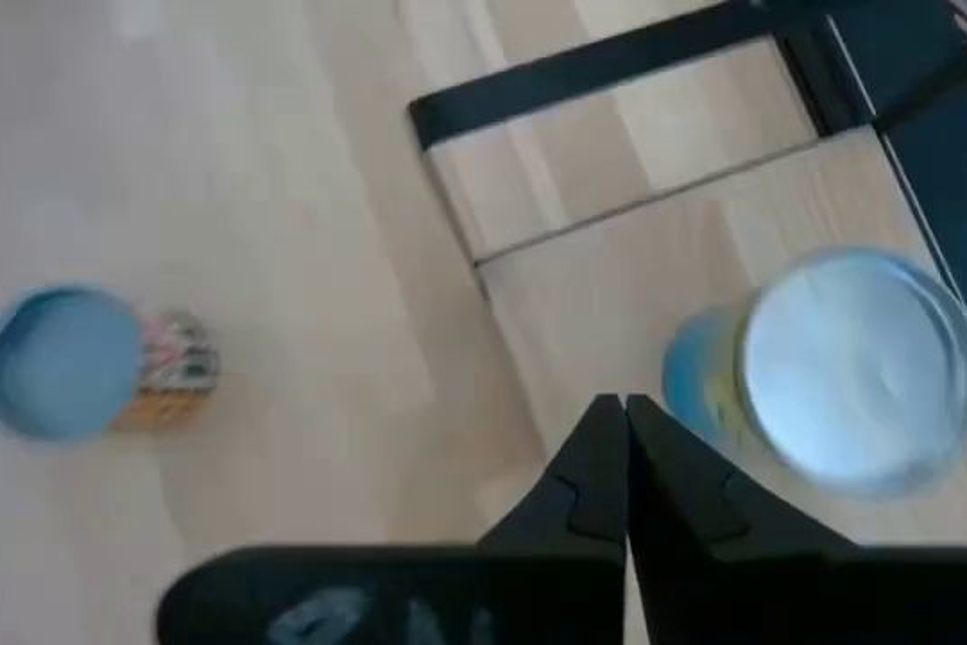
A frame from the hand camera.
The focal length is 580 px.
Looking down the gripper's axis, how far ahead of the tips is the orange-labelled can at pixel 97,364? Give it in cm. 11.4 centimetres
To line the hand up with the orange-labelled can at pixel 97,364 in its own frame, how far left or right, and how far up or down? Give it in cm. left 19.8 centimetres; down 4.3 centimetres
